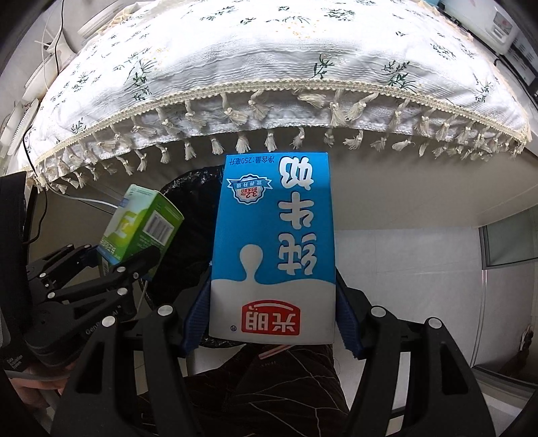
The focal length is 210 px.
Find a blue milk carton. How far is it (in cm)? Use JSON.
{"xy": [276, 242], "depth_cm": 10.3}
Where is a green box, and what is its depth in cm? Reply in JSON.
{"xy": [141, 225], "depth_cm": 14.5}
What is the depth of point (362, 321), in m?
0.068
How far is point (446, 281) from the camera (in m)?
0.785
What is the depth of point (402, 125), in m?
0.155
